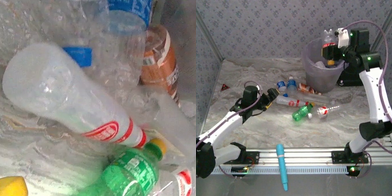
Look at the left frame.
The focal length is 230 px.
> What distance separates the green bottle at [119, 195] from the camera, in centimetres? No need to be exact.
The depth is 25 cm.
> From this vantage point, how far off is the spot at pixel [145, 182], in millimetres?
262 mm.
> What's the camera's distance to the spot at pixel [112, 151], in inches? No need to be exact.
Approximately 12 in.
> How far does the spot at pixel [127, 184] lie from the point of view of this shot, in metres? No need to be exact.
0.25 m, roughly.
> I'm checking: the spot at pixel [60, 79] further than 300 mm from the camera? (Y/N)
N
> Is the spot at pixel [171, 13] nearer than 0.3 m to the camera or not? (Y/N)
N
